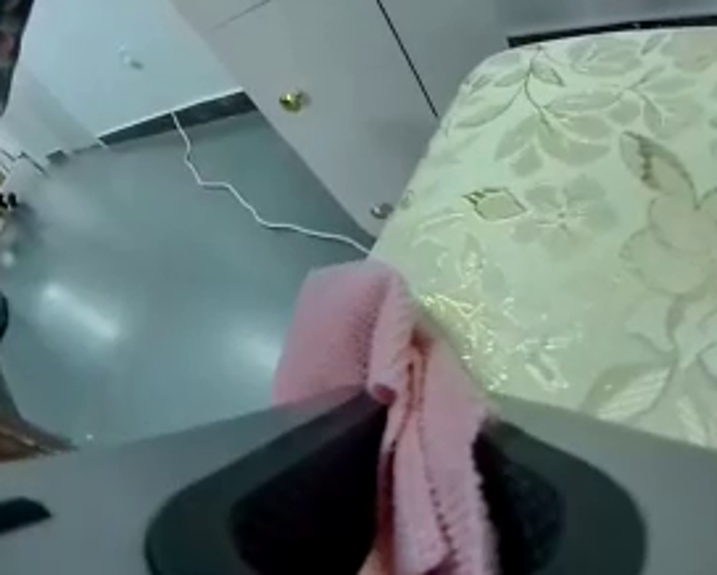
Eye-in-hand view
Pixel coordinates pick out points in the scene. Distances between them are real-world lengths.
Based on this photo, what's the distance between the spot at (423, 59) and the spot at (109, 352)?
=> roughly 50.4 inches
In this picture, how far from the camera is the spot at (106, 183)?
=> roughly 80.5 inches
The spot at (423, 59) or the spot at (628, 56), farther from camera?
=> the spot at (423, 59)
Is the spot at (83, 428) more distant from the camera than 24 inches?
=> yes
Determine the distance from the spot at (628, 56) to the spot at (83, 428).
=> roughly 58.3 inches
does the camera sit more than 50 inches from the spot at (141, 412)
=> no
